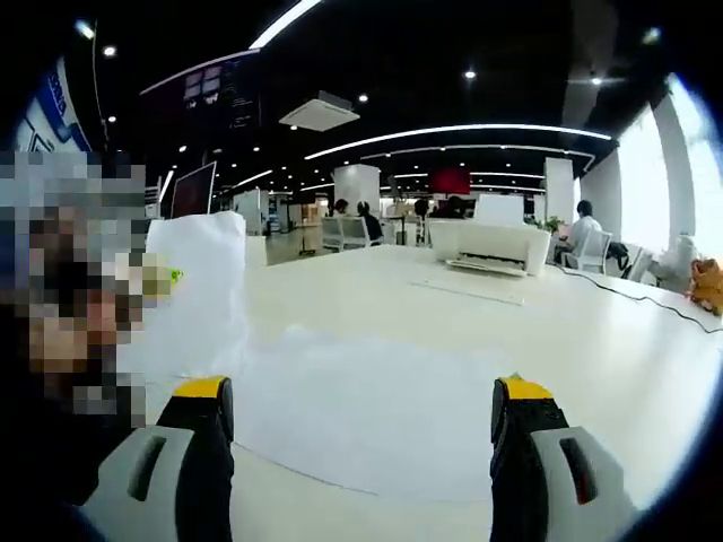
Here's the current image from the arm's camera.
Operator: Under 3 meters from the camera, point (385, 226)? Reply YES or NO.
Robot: NO
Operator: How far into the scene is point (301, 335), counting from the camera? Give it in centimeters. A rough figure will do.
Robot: Approx. 31 centimeters
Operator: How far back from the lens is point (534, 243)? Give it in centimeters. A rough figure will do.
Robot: Approx. 58 centimeters
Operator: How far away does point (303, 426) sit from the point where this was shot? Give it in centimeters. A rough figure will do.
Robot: Approx. 16 centimeters
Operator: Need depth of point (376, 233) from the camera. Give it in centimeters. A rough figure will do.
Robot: Approx. 323 centimeters
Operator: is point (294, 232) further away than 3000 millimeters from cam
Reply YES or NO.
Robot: YES
